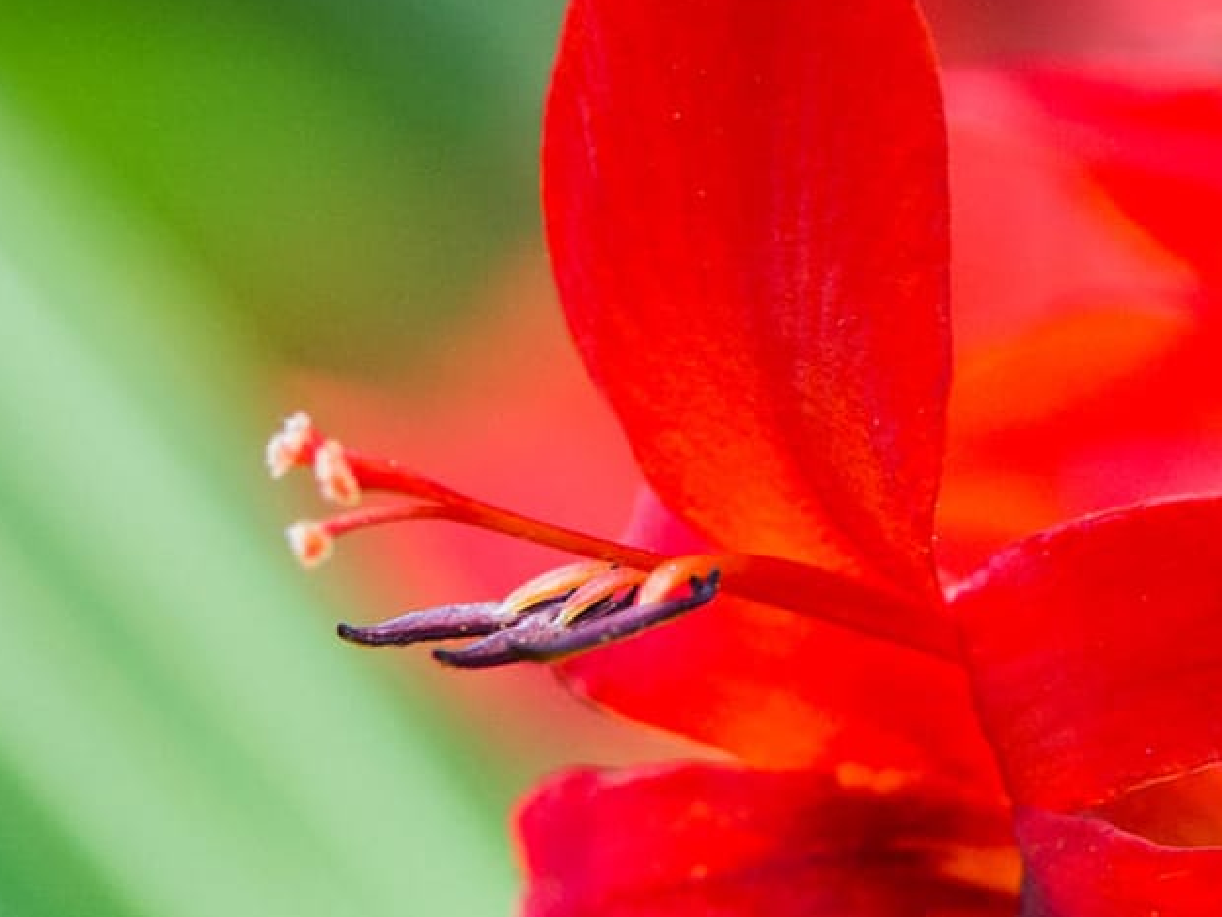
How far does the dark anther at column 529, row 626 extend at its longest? 11mm
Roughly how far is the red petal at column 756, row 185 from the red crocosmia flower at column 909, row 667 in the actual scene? 16mm
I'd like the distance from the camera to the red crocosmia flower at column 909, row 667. 141mm
